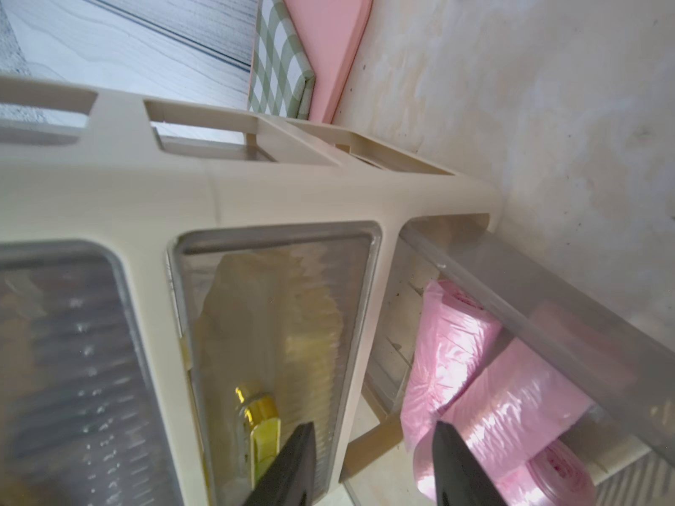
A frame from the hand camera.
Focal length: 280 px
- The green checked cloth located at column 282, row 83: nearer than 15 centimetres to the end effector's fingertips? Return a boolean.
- False
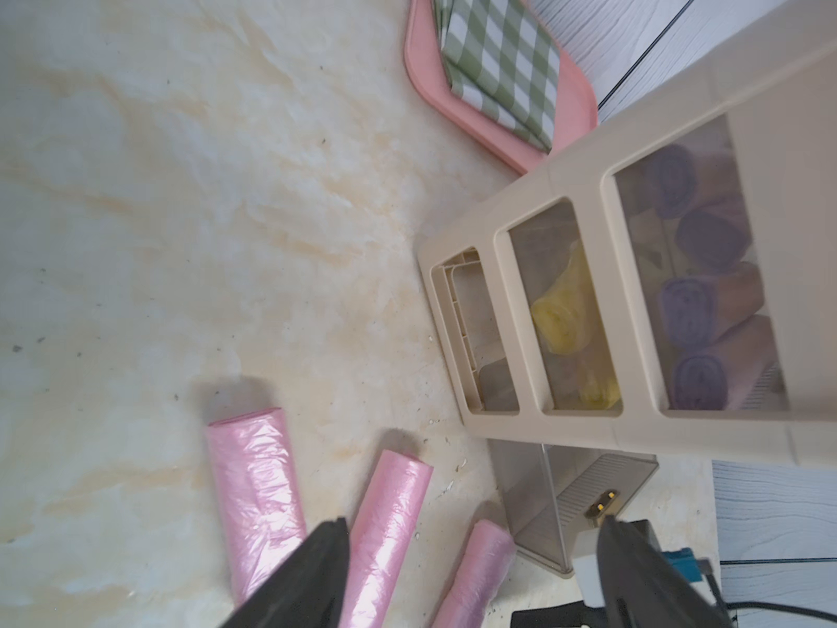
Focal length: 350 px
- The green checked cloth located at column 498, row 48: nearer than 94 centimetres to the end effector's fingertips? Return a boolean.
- True
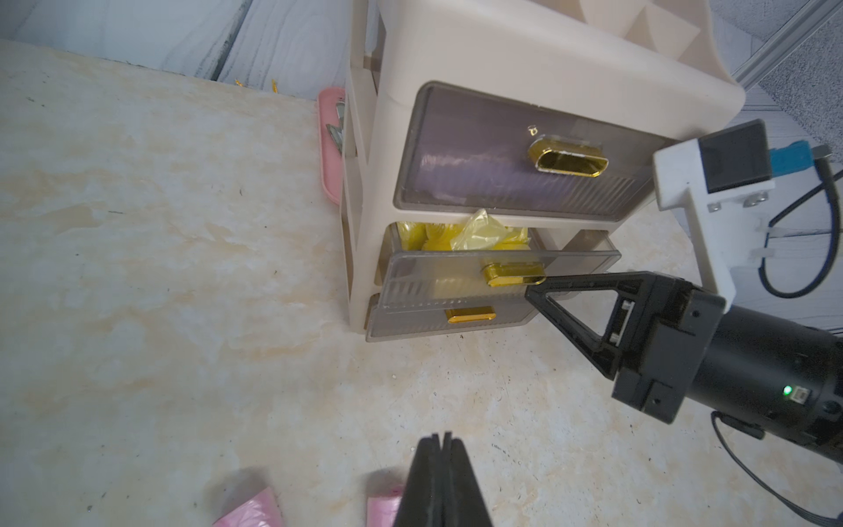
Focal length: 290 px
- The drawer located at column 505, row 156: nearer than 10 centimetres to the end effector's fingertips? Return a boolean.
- False
